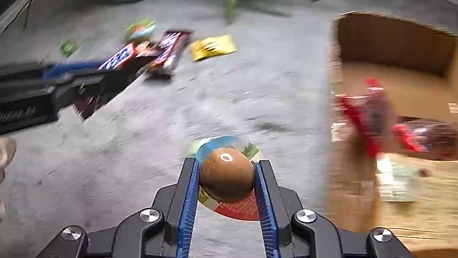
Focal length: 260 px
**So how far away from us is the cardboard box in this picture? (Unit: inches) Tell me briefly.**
9.3 in, roughly.

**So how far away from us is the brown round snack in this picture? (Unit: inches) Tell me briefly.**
4.5 in, roughly.

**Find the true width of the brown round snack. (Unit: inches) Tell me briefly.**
Somewhere near 1.0 in.

